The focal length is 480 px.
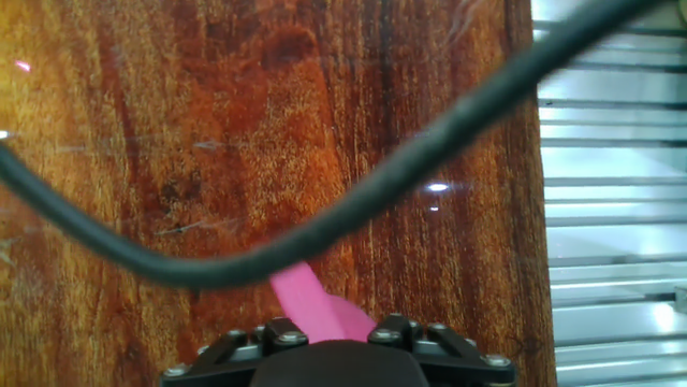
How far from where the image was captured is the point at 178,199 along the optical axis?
16.62 inches

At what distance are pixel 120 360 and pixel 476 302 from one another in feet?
1.046

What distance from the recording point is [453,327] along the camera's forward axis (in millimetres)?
457

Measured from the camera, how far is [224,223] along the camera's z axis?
1.401ft

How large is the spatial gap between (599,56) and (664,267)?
226 mm

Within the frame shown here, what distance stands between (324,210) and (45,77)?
0.261 m

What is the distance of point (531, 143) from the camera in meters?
0.480

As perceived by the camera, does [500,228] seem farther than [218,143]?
Yes

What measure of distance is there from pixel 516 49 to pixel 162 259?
1.266ft

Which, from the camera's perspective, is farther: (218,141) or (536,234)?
(536,234)

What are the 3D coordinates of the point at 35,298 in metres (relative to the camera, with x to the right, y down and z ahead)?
(-0.255, 0.090, 0.400)

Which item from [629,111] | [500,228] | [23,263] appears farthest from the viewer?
[629,111]

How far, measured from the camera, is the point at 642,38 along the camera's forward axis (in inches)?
20.02

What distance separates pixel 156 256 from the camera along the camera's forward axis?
1.325 feet

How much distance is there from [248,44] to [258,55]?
1.3 centimetres

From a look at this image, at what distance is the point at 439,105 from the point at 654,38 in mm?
251

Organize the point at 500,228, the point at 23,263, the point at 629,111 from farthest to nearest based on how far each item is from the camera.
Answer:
the point at 629,111 > the point at 500,228 > the point at 23,263

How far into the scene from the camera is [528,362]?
46.7 cm

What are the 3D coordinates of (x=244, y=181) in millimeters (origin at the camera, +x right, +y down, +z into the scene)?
(-91, -7, 432)

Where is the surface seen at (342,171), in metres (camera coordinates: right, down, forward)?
(-0.003, -0.016, 0.447)

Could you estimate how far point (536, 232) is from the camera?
1.561 ft

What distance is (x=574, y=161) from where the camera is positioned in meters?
0.488
